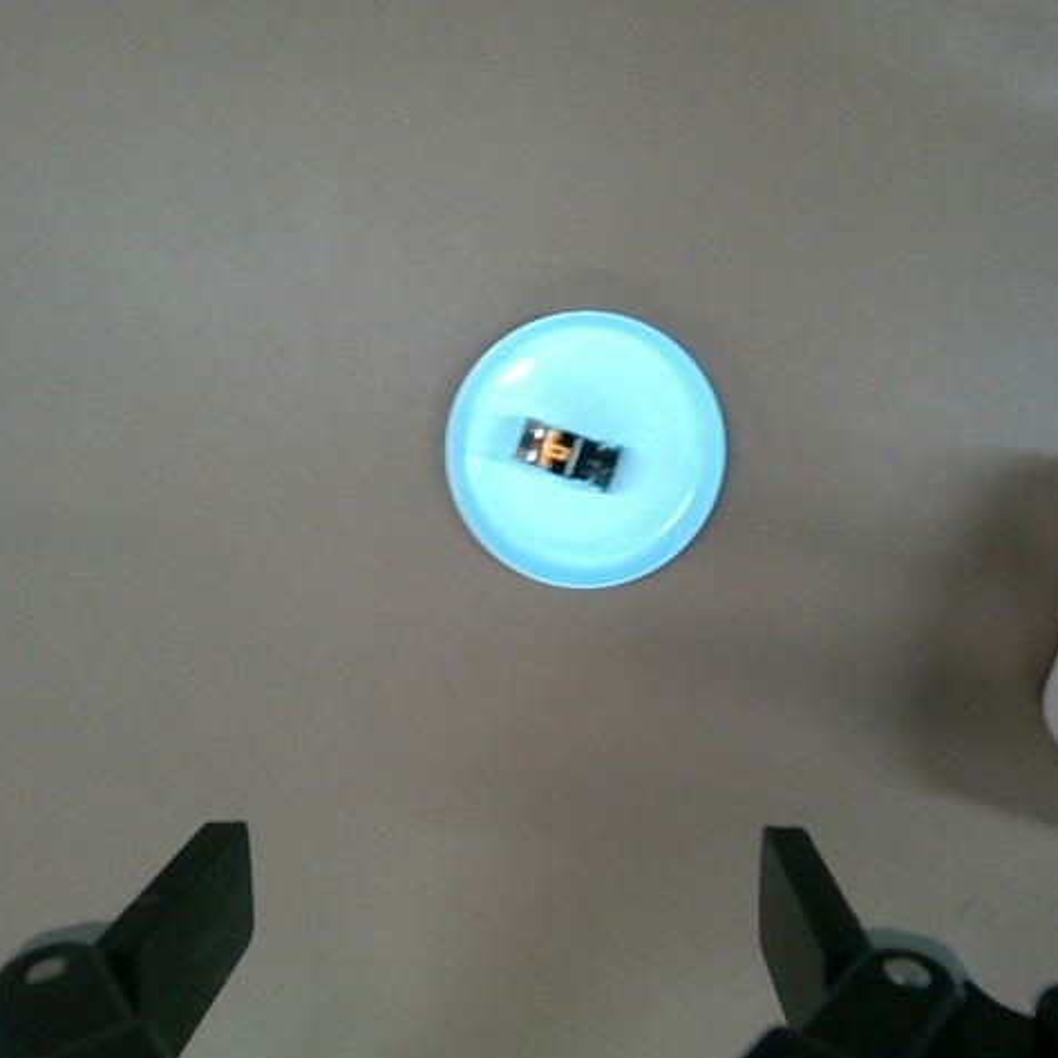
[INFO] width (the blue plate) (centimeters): 19
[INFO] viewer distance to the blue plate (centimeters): 58
